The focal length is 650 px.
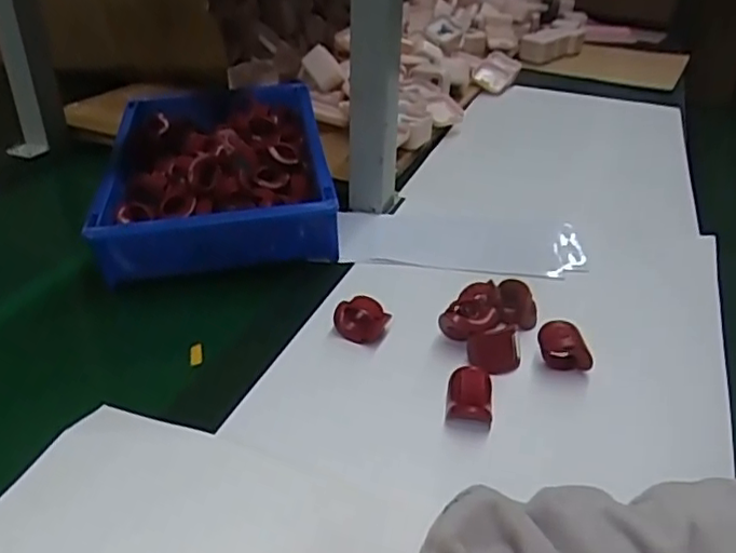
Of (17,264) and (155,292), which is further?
(17,264)

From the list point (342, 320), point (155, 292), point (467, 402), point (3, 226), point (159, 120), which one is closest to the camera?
point (467, 402)

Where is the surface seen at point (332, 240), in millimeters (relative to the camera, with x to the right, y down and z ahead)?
(-31, -32, 577)

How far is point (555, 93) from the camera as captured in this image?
1.076 m

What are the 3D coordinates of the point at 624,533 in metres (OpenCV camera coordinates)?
(0.112, 0.112, 0.284)

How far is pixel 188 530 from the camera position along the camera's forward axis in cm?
43.0

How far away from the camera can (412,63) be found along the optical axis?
0.986 m

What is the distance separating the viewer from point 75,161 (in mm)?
860

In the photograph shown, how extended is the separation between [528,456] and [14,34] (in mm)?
1090

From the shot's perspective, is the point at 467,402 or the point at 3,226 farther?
the point at 3,226

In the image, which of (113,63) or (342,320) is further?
(113,63)

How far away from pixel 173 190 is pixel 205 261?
0.086m

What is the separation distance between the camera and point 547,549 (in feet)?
0.865

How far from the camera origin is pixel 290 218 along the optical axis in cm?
55.0

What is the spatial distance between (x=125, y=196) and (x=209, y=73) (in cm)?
44.1

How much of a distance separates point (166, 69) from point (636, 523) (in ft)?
3.115

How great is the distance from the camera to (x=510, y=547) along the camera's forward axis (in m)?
0.269

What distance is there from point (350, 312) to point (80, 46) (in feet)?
2.646

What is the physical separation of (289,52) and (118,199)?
55.6 centimetres

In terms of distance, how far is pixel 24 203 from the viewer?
93.0 centimetres

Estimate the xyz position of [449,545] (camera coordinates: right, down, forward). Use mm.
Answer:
(35, 115, 279)

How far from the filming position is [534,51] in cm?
117.7

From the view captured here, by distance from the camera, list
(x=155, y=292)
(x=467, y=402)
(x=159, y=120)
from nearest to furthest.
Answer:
(x=467, y=402) → (x=155, y=292) → (x=159, y=120)
